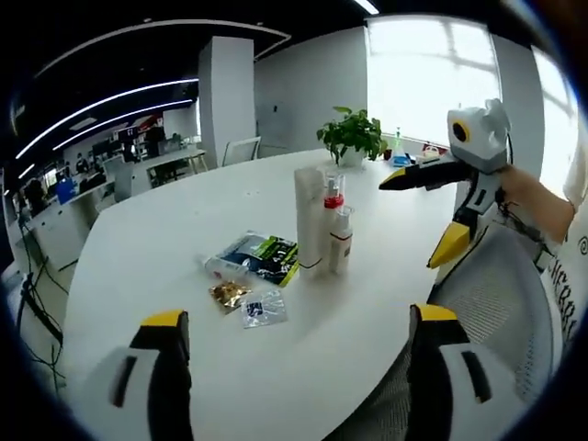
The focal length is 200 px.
pixel (379, 232) camera range - 17.2 inches
pixel (388, 280) camera range - 11.9 inches
pixel (162, 190) camera range - 31.3 inches
pixel (401, 256) camera range - 13.9 inches
pixel (195, 93) camera range - 167.5 inches
